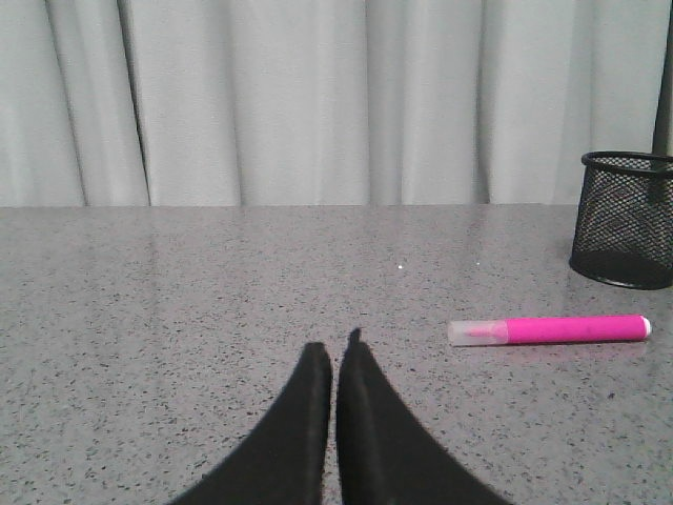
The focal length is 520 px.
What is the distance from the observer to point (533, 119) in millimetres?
627

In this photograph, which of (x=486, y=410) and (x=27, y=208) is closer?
(x=486, y=410)

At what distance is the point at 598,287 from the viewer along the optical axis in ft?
1.37

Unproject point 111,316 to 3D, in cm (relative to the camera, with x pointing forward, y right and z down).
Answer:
(36.9, -15.9, 6.0)

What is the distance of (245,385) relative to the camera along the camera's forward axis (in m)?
0.29

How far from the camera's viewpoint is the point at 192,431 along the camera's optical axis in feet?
0.84

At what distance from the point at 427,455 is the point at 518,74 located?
0.61 m

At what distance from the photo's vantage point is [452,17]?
582 mm

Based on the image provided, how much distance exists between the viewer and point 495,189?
2.174 ft

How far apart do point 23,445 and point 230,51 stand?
46.0 centimetres

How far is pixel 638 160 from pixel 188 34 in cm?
45.3

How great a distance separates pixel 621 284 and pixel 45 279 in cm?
46.7

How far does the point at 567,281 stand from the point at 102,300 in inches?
14.49

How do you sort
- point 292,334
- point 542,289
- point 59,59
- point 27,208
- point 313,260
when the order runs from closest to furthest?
point 292,334, point 542,289, point 313,260, point 59,59, point 27,208

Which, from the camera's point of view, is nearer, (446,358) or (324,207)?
(446,358)

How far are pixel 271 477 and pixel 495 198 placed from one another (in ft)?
2.10

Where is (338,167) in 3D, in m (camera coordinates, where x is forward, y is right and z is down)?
(0.615, 0.001, -0.076)

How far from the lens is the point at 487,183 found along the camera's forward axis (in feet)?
2.19

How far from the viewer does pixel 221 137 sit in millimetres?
599

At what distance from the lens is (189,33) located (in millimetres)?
550

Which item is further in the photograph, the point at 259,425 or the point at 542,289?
the point at 542,289

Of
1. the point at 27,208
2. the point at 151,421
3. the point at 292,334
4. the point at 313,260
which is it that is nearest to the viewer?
the point at 151,421

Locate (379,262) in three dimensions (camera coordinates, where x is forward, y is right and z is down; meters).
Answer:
(0.469, 0.038, 0.028)
